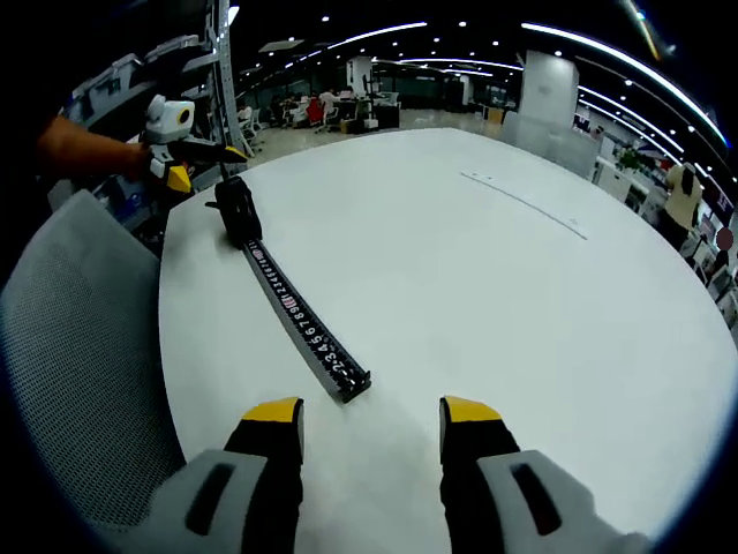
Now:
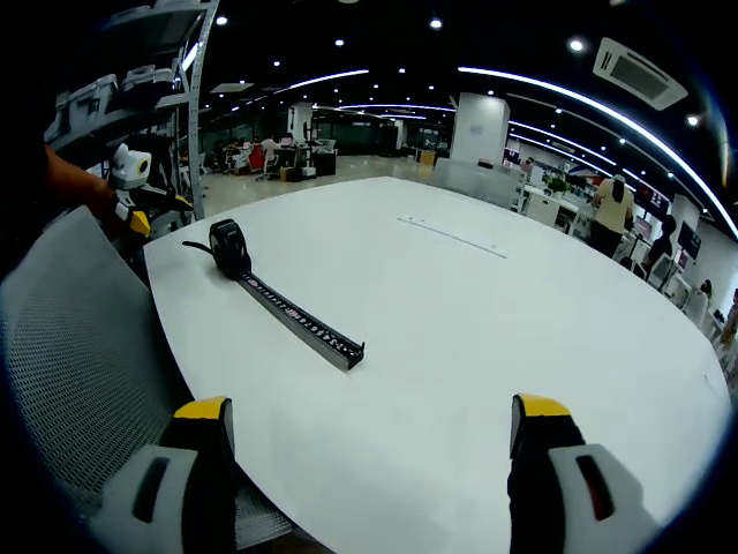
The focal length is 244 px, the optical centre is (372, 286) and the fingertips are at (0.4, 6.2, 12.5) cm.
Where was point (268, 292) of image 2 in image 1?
[270, 268]
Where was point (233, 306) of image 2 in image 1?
[234, 283]
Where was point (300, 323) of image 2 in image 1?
[294, 320]
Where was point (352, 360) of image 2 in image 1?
[351, 390]
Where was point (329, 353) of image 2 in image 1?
[322, 374]
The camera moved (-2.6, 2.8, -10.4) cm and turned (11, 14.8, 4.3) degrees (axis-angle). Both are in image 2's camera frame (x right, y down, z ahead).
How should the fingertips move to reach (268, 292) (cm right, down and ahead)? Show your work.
Same point in image 1: (270, 268)
Lens distortion: small
Corrected for the turn = (270, 268) rotated by (-11, -14.8, -4.3) degrees = (184, 328)
Parallax in x = 184 − 268 = -84 px
Pixels from centre = 184 − 372 = -188 px
Depth = (focal length × move right − pixels from centre × move ahead) ÷ parallax = (244 × (-2.6) − (-188) × (-10.4)) ÷ (-84) = (-634.4 − 1955.2) ÷ (-84) = -2589.6 ÷ (-84) = 30.8 cm
Right of the camera ≈ -14.0 cm
Down from the camera ≈ 0.8 cm
Offset = (right, down, depth) − fingertips = (-14.0, 0.8, 30.8) − (0.4, 6.2, 12.5) = (-14.4, -5.4, 18.3) cm
Between the fingers? no
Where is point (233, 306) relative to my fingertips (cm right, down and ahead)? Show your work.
Same point in image 1: (234, 283)
Lens distortion: large, but it mostly cancels out here
Corrected for the turn = (234, 283) rotated by (-11, -14.8, -4.3) degrees = (131, 351)
Parallax in x = 131 − 233 = -102 px
Pixels from centre = 131 − 372 = -241 px
Depth = (focal length × move right − pixels from centre × move ahead) ÷ parallax = (244 × (-2.6) − (-241) × (-10.4)) ÷ (-102) = (-634.4 − 2506.4) ÷ (-102) = -3140.8 ÷ (-102) = 30.8 cm
Right of the camera ≈ -19.8 cm
Down from the camera ≈ 2.8 cm
Offset = (right, down, depth) − fingertips = (-19.8, 2.8, 30.8) − (0.4, 6.2, 12.5) = (-20.2, -3.4, 18.3) cm
Between the fingers? no
